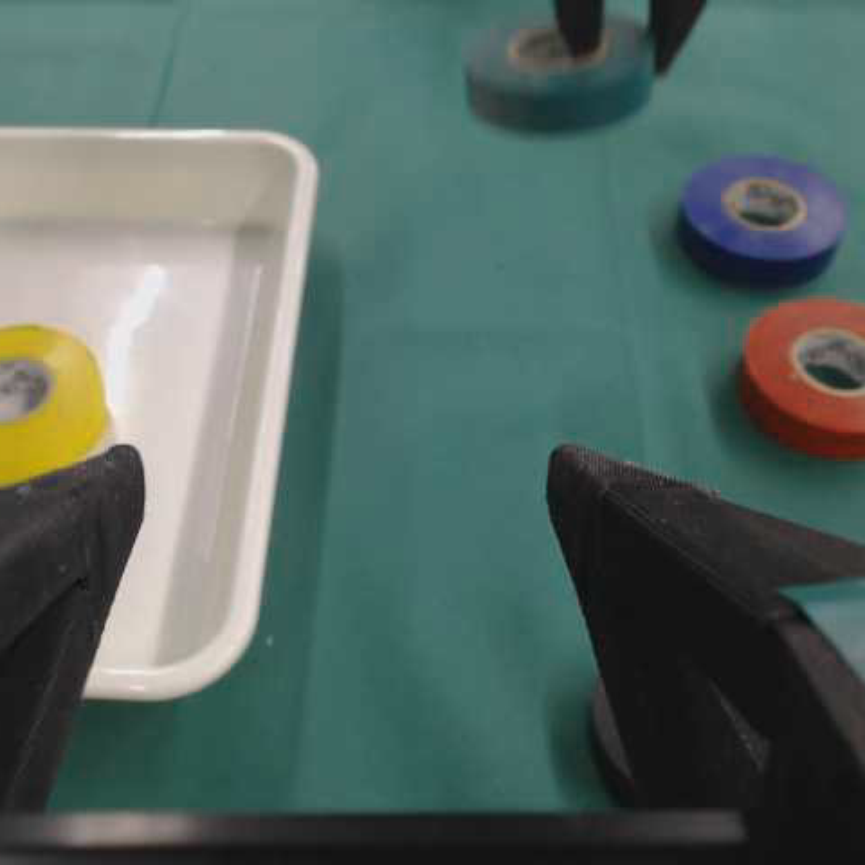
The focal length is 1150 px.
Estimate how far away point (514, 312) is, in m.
0.53
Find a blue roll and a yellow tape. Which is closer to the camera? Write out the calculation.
Blue roll: pixel (761, 217), depth ≈ 54.7 cm
Yellow tape: pixel (11, 409), depth ≈ 47.5 cm
Depths: 47.5 < 54.7
Closer: yellow tape
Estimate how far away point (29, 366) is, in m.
0.49
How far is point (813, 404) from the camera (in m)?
0.46
